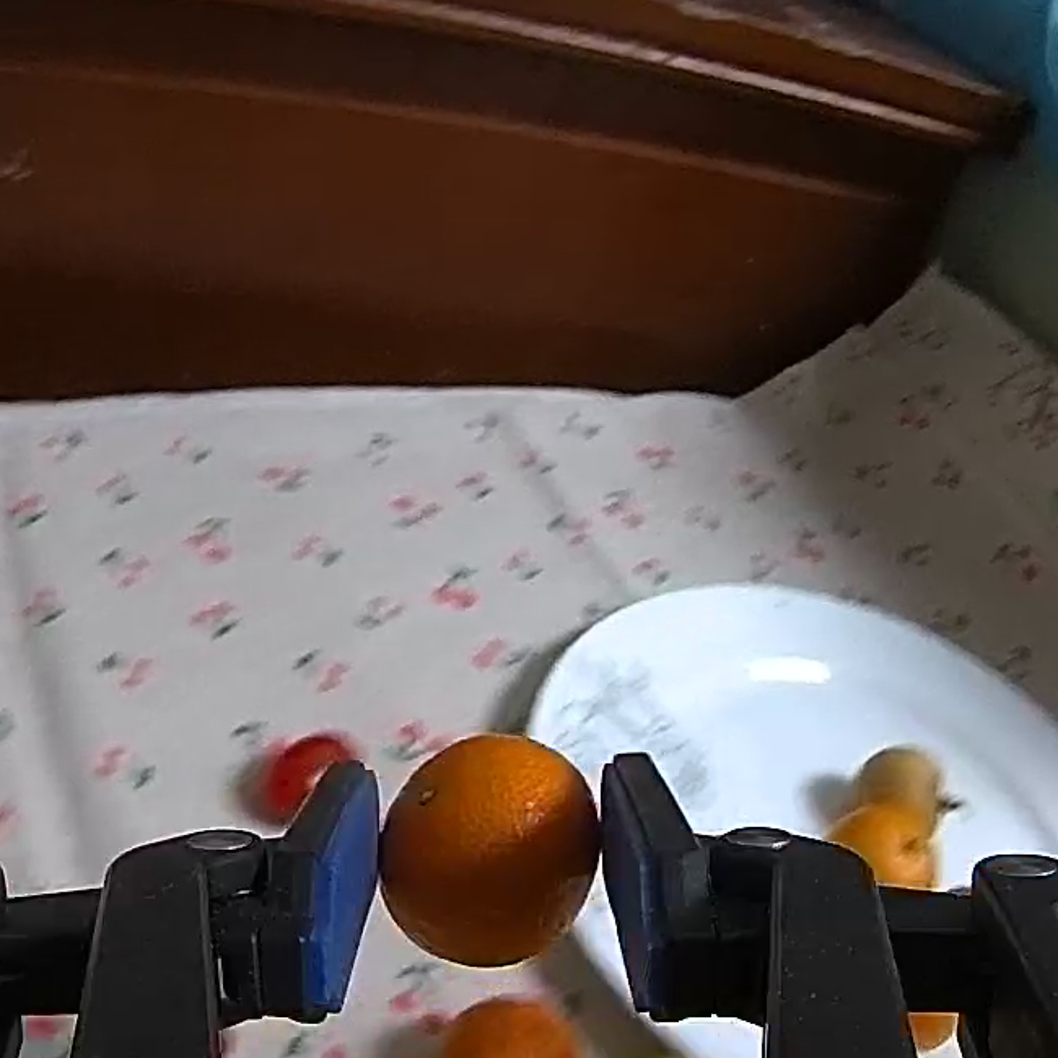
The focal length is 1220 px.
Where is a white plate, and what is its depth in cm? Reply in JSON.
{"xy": [754, 695], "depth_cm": 37.2}
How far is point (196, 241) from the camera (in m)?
0.422
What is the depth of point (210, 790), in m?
0.290
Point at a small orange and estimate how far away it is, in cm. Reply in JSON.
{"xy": [492, 829], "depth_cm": 13.4}
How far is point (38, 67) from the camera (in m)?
0.362
